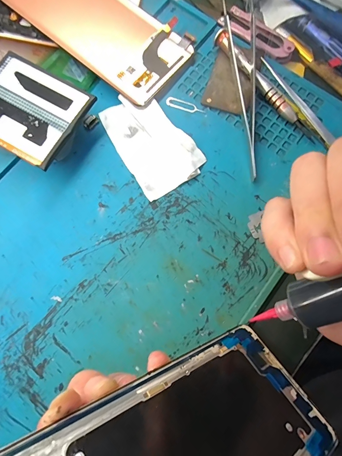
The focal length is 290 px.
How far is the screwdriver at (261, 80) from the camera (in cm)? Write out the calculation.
Edge pixels: (217, 32), (313, 139)
Real size parallel to the image plane ≈ 11.3 cm
Apparent size = √((313 - 217)² + (139 - 32)²) = 144 px
Depth = focal length × real size / apparent size = 290 × 11.3 / 144 = 22.8 cm
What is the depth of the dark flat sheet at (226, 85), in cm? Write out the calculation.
Edge pixels: (241, 46), (240, 115)
Real size parallel to the image plane ≈ 5.5 cm
Apparent size = √((241 - 240)² + (115 - 46)²) = 69 px
Depth = focal length × real size / apparent size = 290 × 5.5 / 69 = 23.1 cm
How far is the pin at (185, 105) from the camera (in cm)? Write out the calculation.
Edge pixels: (165, 100), (204, 112)
Real size parallel to the image plane ≈ 3.2 cm
Apparent size = √((204 - 165)² + (112 - 100)²) = 41 px
Depth = focal length × real size / apparent size = 290 × 3.2 / 41 = 22.6 cm
